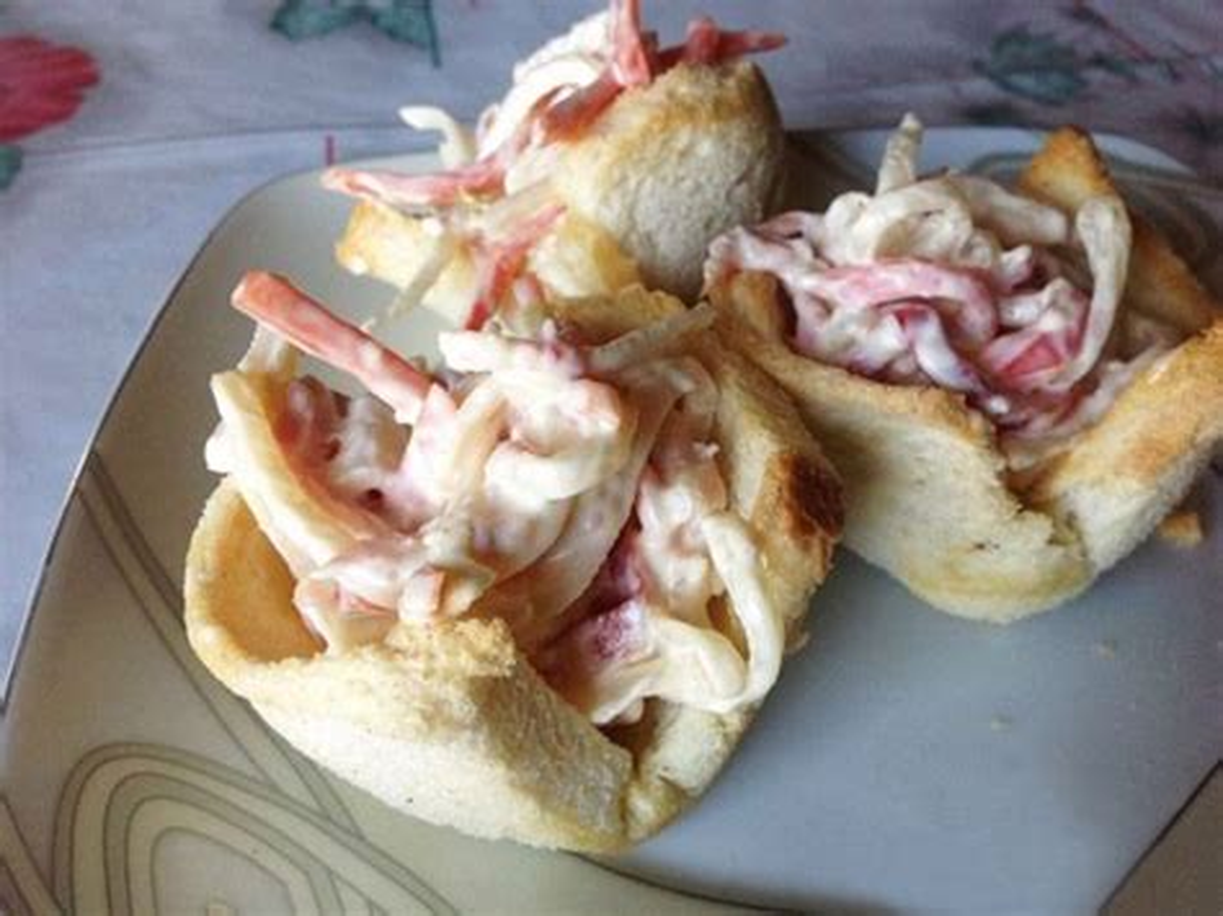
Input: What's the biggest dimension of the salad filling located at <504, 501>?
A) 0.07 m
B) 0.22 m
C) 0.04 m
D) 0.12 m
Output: A
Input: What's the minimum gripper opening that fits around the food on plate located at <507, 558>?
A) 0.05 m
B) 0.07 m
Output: B
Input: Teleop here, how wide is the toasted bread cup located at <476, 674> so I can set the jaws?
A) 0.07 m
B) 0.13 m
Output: A
